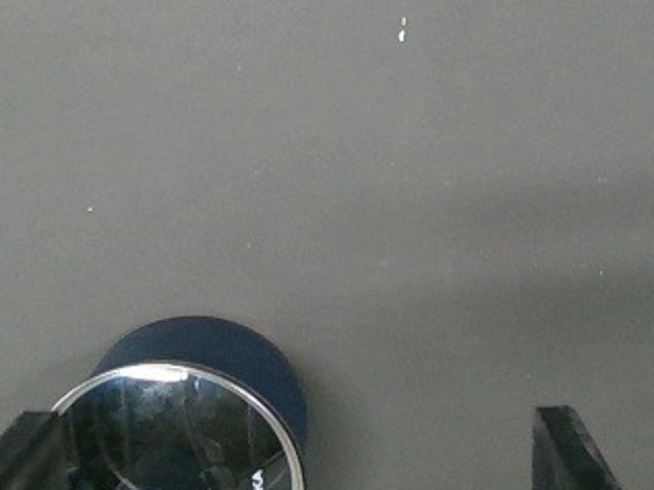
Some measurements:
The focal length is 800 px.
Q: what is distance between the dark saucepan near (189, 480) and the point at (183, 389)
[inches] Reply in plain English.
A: Measured point to point, the dark saucepan near (189, 480) and the point at (183, 389) are 2.2 in apart.
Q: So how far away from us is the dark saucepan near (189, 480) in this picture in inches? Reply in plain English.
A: From the viewpoint of this photo, the dark saucepan near (189, 480) is 19.6 in away.
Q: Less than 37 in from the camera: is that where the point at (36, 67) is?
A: Yes
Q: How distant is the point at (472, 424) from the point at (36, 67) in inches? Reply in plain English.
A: Measured in 3D, the distance from the point at (36, 67) to the point at (472, 424) is 15.2 in.
